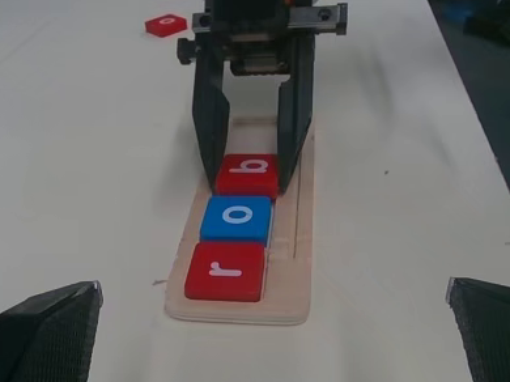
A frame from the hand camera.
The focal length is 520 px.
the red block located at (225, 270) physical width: 3.1 cm.
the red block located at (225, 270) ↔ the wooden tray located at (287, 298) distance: 2.8 cm.
